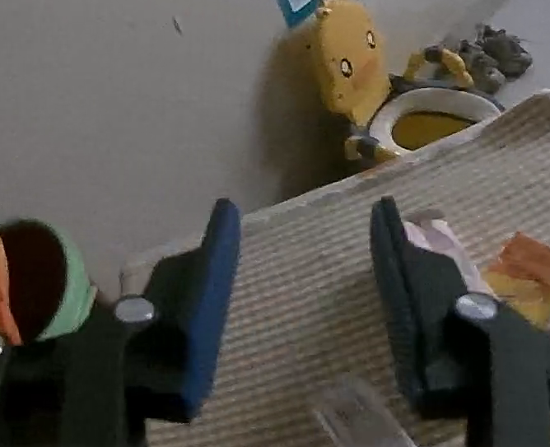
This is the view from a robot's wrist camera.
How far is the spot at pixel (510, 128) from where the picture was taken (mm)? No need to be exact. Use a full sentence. The distance from the camera to the spot at pixel (510, 128) is 454 mm.
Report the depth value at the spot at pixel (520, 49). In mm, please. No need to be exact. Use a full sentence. Looking through the camera, the spot at pixel (520, 49) is about 1097 mm away.
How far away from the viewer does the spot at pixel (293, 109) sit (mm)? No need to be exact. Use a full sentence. The range from the camera to the spot at pixel (293, 109) is 948 mm.
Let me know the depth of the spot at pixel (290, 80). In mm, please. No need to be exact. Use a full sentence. The distance from the camera to the spot at pixel (290, 80) is 911 mm.
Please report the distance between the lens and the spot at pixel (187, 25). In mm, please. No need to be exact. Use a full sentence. Along the camera's viewing axis, the spot at pixel (187, 25) is 727 mm out.
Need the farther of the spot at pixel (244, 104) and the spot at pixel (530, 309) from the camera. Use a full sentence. Between the spot at pixel (530, 309) and the spot at pixel (244, 104), the one that lies farther from the camera is the spot at pixel (244, 104).
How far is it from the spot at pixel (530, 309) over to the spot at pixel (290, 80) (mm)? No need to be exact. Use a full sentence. The direct distance between the spot at pixel (530, 309) and the spot at pixel (290, 80) works out to 700 mm.
